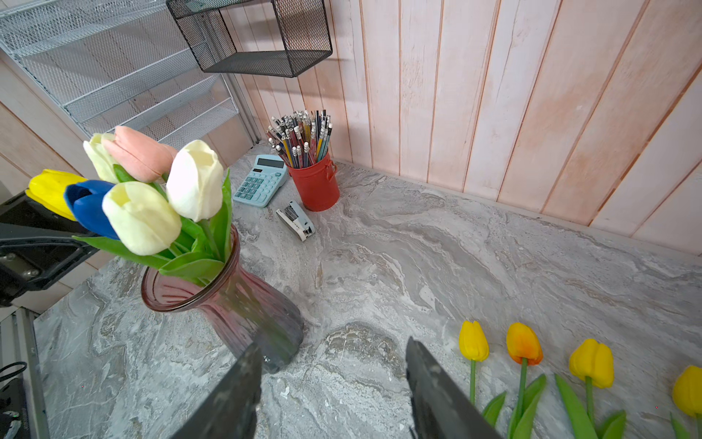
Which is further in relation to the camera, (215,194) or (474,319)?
(474,319)

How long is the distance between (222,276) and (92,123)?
60.7cm

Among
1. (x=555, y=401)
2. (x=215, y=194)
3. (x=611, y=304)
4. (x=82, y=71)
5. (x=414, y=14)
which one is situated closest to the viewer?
(x=215, y=194)

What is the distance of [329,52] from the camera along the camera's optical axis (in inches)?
18.13

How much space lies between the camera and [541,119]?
1.198 feet

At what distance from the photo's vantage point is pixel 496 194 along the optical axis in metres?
0.480

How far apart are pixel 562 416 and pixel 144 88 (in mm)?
931

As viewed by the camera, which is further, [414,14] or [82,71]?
[82,71]

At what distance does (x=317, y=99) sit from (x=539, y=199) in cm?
52.3

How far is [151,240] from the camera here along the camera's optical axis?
16.0cm

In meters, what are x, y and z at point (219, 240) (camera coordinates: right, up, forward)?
(-0.105, -0.020, 0.221)

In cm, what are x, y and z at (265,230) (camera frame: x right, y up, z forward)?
(-16.3, -3.0, 56.5)

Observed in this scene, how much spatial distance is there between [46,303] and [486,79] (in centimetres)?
107.6

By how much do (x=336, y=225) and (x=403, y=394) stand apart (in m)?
0.299

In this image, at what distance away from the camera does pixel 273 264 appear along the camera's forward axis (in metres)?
0.497

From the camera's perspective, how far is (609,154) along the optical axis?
33.9cm

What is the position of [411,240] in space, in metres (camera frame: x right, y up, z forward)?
(0.139, -0.042, 0.456)

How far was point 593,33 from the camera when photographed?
0.286m

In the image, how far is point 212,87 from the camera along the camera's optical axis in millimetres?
702

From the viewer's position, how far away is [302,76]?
2.038 feet

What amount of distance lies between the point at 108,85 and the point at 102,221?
0.579 metres

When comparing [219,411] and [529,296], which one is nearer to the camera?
[219,411]

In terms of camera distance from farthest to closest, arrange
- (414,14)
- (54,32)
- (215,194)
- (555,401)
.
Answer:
(54,32) → (414,14) → (555,401) → (215,194)
